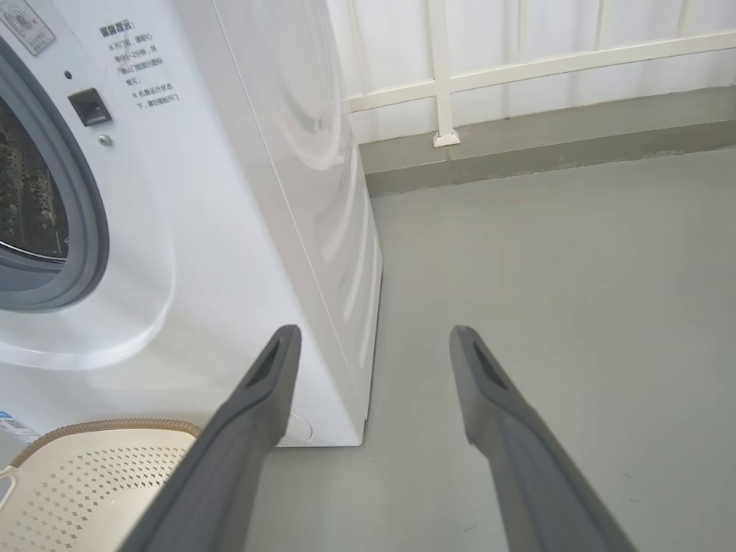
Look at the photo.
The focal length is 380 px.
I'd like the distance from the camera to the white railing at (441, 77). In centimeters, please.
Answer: Roughly 93.2 cm.
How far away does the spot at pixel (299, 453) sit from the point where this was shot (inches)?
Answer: The spot at pixel (299, 453) sits about 19.9 in away.
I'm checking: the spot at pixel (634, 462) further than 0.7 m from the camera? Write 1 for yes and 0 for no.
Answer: 0
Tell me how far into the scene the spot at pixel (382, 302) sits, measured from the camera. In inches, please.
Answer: That's 27.8 in.
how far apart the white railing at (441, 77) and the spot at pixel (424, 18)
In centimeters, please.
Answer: It's about 14.1 cm.
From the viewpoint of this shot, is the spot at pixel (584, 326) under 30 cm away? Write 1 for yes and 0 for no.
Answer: 0
